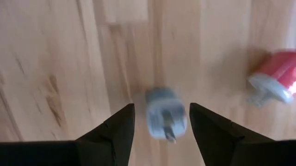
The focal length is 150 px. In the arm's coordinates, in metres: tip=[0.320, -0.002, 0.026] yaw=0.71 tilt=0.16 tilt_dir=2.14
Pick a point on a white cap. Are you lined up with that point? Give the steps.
White cap: at (270, 86)
Where the gripper would land: (165, 107)
Gap right in the picture ≈ 0.085 m
Gap up in the picture ≈ 0.014 m
Picture right, in the arm's axes = (cos(yaw), sin(yaw)) = (cos(0.71), sin(0.71)) = (0.758, 0.652)
Picture up, in the arm's axes = (-sin(yaw), cos(yaw)) = (-0.652, 0.758)
Move = gap right * picture right + gap up * picture up = 0.085 * (0.758, 0.652) + 0.014 * (-0.652, 0.758) = (0.055, 0.066) m
Goal = tip + move = (0.320, -0.002) + (0.055, 0.066) = (0.375, 0.064) m
Distance to move = sqrt(0.055^2 + 0.066^2) = 0.086 m
Lined up (within 0.02 m)? 0.086 >= 0.02, so no
